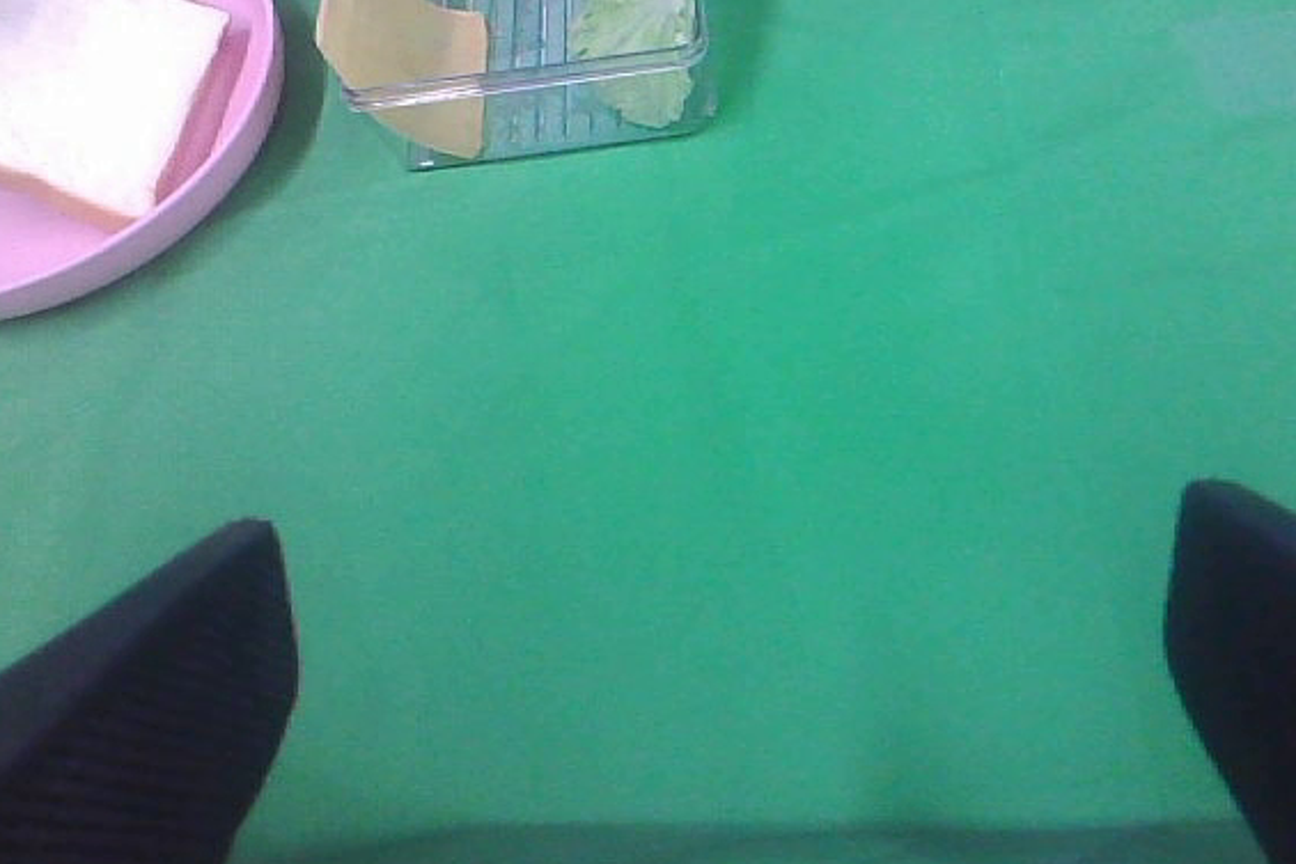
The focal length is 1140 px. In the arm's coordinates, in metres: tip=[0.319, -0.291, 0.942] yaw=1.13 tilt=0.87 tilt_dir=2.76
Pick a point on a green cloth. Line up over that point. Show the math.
Green cloth: at (725, 473)
Where the gripper would land: (740, 788)
Offset right in the picture ≈ -0.003 m
Offset up in the picture ≈ 0.089 m
Picture right, in the arm's axes = (cos(yaw), sin(yaw)) = (cos(1.13), sin(1.13)) = (0.427, 0.904)
Picture up, in the arm's axes = (-sin(yaw), cos(yaw)) = (-0.904, 0.427)
Move = offset right × picture right + offset up × picture up = -0.003 × (0.427, 0.904) + 0.089 × (-0.904, 0.427) = (-0.082, 0.035) m
Target = tip + move = (0.319, -0.291) + (-0.082, 0.035) = (0.237, -0.256) m
Length of the move = √((-0.082)² + 0.035²) = 0.089 m
Lined up before moving (within 0.02 m)? 0.089 ≥ 0.02, so no
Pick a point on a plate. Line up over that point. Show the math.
Plate: at (37, 257)
Where the gripper would land: (740, 788)
Offset right in the picture ≈ -0.263 m
Offset up in the picture ≈ 0.189 m
Picture right, in the arm's axes = (cos(yaw), sin(yaw)) = (cos(1.13), sin(1.13)) = (0.427, 0.904)
Picture up, in the arm's axes = (-sin(yaw), cos(yaw)) = (-0.904, 0.427)
Move = offset right × picture right + offset up × picture up = -0.263 × (0.427, 0.904) + 0.189 × (-0.904, 0.427) = (-0.283, -0.157) m
Target = tip + move = (0.319, -0.291) + (-0.283, -0.157) = (0.036, -0.448) m
Length of the move = √((-0.283)² + (-0.157)²) = 0.324 m
Lined up before moving (within 0.02 m)? 0.324 ≥ 0.02, so no
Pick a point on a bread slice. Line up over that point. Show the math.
Bread slice: at (90, 60)
Where the gripper would land: (740, 788)
Offset right in the picture ≈ -0.256 m
Offset up in the picture ≈ 0.272 m
Picture right, in the arm's axes = (cos(yaw), sin(yaw)) = (cos(1.13), sin(1.13)) = (0.427, 0.904)
Picture up, in the arm's axes = (-sin(yaw), cos(yaw)) = (-0.904, 0.427)
Move = offset right × picture right + offset up × picture up = -0.256 × (0.427, 0.904) + 0.272 × (-0.904, 0.427) = (-0.355, -0.115) m
Target = tip + move = (0.319, -0.291) + (-0.355, -0.115) = (-0.036, -0.406) m
Length of the move = √((-0.355)² + (-0.115)²) = 0.373 m
Lined up before moving (within 0.02 m)? 0.373 ≥ 0.02, so no
